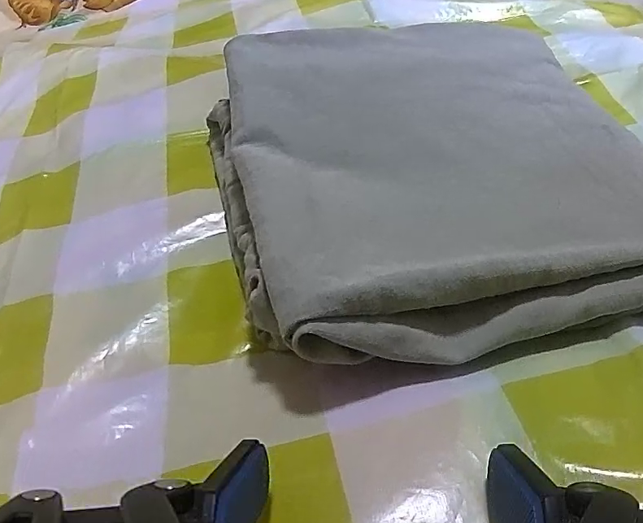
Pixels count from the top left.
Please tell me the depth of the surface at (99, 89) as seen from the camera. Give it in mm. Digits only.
401

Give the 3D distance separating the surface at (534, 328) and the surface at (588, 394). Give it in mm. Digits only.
30

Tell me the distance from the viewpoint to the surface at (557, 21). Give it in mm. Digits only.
428

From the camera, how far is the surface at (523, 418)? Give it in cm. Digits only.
17

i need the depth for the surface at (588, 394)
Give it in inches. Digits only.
7

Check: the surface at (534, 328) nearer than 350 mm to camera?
Yes.

